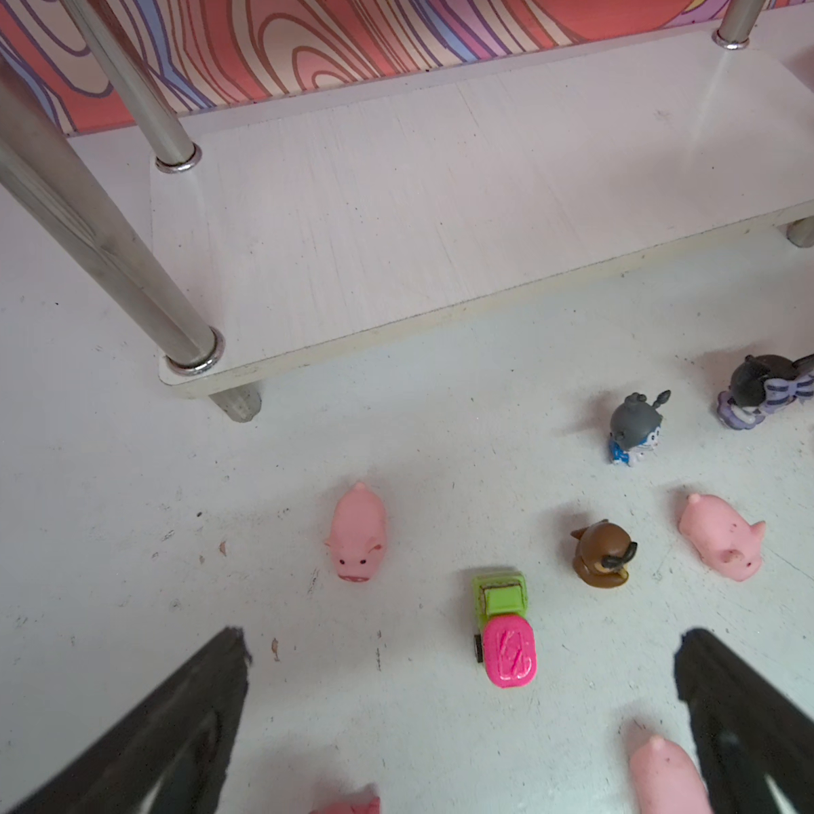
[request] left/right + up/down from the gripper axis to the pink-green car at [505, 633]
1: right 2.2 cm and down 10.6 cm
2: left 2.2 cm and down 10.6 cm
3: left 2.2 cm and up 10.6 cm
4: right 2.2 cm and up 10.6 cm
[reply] 1: right 2.2 cm and down 10.6 cm
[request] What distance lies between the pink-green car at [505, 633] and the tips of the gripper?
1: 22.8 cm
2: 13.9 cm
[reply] 2: 13.9 cm
